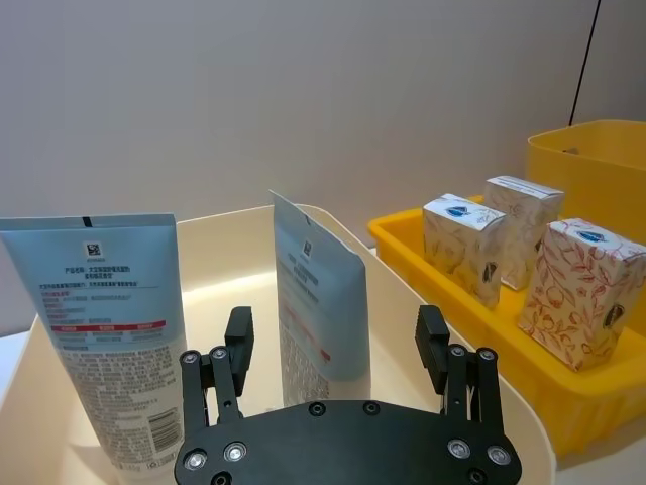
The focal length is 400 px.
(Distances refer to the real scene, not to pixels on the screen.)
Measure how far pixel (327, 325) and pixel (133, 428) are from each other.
It comes to 0.121 meters.
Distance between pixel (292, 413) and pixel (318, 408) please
Best guess: 0.009 meters.
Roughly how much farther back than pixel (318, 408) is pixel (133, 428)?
0.077 meters, approximately.
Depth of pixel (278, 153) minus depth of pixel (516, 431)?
Roughly 0.210 meters.
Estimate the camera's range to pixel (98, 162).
Maybe 0.347 meters.
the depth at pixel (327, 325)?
0.169 meters or so.
